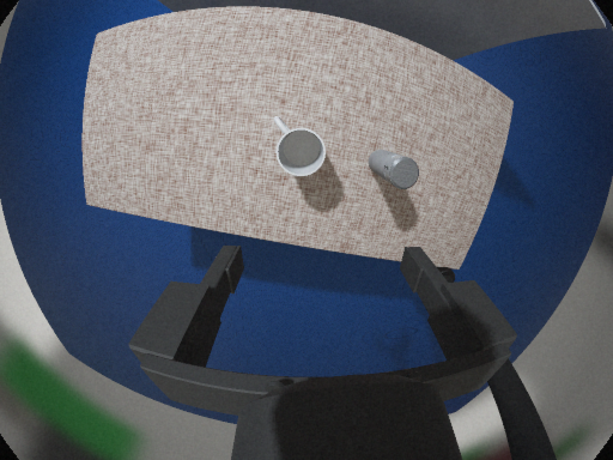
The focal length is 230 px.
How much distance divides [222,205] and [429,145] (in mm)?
481

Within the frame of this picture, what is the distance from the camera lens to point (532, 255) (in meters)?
1.477

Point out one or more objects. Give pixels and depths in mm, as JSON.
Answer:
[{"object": "mug", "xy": [299, 150], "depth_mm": 437}, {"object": "can", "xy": [394, 168], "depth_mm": 325}]

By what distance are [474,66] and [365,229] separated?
4.603 ft

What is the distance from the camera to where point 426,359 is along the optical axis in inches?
79.18

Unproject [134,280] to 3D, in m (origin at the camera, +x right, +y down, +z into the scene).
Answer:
(-1.444, 0.428, 1.515)

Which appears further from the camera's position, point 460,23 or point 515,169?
point 515,169

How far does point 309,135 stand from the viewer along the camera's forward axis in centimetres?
42.5

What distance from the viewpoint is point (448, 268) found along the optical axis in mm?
558

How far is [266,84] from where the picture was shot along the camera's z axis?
38.2 centimetres

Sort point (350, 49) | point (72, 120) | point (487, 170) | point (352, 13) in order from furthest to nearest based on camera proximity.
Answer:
1. point (72, 120)
2. point (352, 13)
3. point (487, 170)
4. point (350, 49)

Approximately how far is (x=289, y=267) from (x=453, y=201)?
1.113 m

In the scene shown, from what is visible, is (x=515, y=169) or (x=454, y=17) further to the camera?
(x=515, y=169)

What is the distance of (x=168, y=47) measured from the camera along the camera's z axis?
1.067 feet

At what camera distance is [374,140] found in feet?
1.416

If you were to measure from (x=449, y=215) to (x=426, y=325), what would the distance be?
1.688m

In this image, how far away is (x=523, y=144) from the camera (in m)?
1.061

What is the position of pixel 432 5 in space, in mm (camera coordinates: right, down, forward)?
(354, -628, 344)
